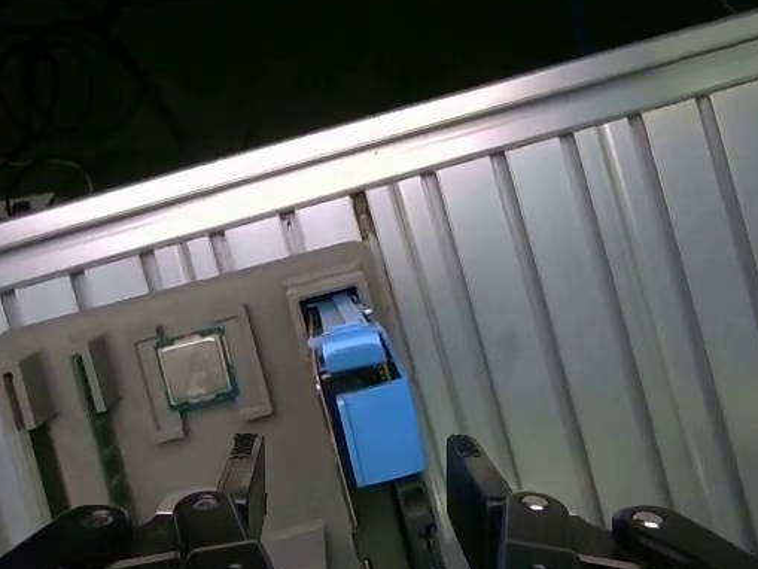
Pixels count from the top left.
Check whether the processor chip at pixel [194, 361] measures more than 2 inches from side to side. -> No
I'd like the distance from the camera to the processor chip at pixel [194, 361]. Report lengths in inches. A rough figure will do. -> I'd say 12 inches.
